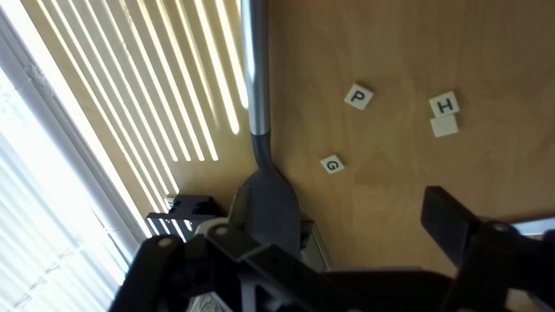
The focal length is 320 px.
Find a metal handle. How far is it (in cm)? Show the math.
Pixel: (259, 95)
Opposite edges: (245, 68), (268, 67)
Size in pixels = √((268 - 245)² + (68 - 67)²) = 23 px
Real size ≈ 1.9 cm
Depth = focal length · real size / size in pixels = 320 · 1.9 / 23 = 26.4 cm
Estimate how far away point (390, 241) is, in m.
0.37
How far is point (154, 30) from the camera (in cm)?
29.1
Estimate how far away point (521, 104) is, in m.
0.25
